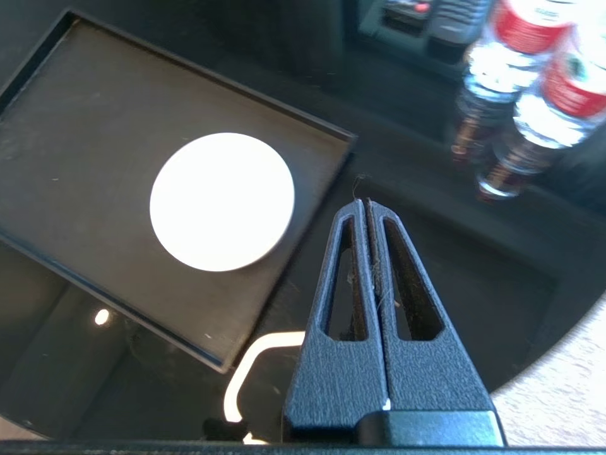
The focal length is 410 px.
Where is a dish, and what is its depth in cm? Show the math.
Position in the image: (223, 201)
Opposite edges: (149, 202), (293, 202)
Apparent size = 293 - 149 = 144 px
Actual size ≈ 12.4 cm
Distance from the camera = focal length * actual size / apparent size = 410 * 12.4 / 144 = 35.3 cm
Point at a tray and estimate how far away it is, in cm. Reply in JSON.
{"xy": [55, 157], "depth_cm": 41.4}
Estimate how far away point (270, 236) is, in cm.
34.2
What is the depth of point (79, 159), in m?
0.411
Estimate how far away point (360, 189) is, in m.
0.389
